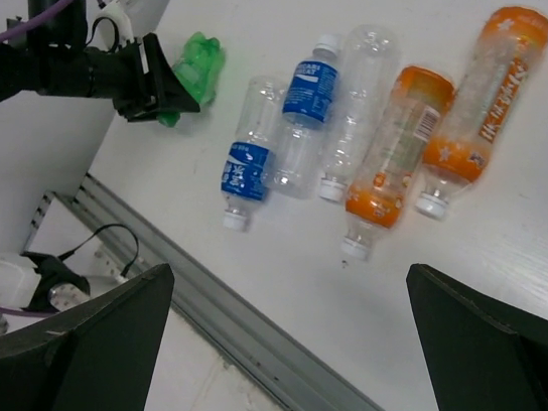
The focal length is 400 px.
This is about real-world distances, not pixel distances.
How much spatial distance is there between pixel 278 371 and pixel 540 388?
0.472 meters

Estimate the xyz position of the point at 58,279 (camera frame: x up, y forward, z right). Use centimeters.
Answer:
(-10.0, 54.4, -29.0)

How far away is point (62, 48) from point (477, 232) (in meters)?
0.498

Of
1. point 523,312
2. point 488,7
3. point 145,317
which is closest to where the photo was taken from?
point 523,312

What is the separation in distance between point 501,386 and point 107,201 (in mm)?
767

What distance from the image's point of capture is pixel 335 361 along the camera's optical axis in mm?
465

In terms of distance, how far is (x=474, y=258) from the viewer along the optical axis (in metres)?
0.405

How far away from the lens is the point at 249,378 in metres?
0.517

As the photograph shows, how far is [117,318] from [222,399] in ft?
1.593

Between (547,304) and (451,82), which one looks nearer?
(547,304)

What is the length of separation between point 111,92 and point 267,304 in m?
0.343

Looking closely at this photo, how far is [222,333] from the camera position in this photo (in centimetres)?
55.8

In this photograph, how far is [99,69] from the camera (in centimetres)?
49.3

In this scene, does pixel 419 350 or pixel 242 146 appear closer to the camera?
pixel 419 350

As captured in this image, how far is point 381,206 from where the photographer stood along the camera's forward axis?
1.356ft

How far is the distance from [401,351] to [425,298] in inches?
13.38

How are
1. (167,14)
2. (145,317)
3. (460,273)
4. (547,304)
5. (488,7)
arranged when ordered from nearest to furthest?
1. (145,317)
2. (547,304)
3. (460,273)
4. (488,7)
5. (167,14)

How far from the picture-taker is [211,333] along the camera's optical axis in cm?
56.8

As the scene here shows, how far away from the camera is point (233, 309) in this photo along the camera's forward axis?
556 mm

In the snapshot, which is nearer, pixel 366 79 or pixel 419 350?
pixel 419 350

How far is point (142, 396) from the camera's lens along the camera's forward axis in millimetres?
121

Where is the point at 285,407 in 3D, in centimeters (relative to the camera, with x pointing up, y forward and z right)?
(-25.0, 48.5, 1.5)

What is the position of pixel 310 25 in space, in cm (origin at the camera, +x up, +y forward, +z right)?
(26.3, 57.8, 5.4)
